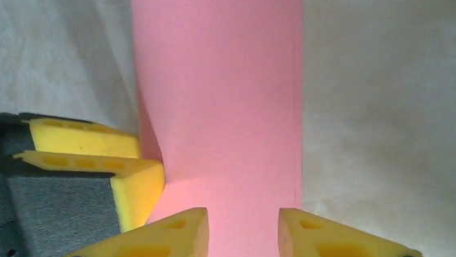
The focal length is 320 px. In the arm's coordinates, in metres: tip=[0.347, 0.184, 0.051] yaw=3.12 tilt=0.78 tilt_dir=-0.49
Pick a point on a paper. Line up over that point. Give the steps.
Paper: at (217, 37)
Spot straight below the gripper: (313, 183)
Error right in the image: about -0.049 m
Error up in the image: about 0.058 m
Image right, in the arm's axes = (cos(yaw), sin(yaw)) = (cos(3.12), sin(3.12)) = (-1.000, 0.022)
Image up, in the arm's axes = (-sin(yaw), cos(yaw)) = (-0.022, -1.000)
Move = error right * image right + error up * image up = -0.049 * (-1.000, 0.022) + 0.058 * (-0.022, -1.000) = (0.048, -0.059) m
Target = tip + move = (0.347, 0.184) + (0.048, -0.059) = (0.395, 0.125) m
Length of the move = sqrt(0.048^2 + (-0.059)^2) = 0.076 m
Lined up already (within 0.02 m)? 0.076 >= 0.02, so no
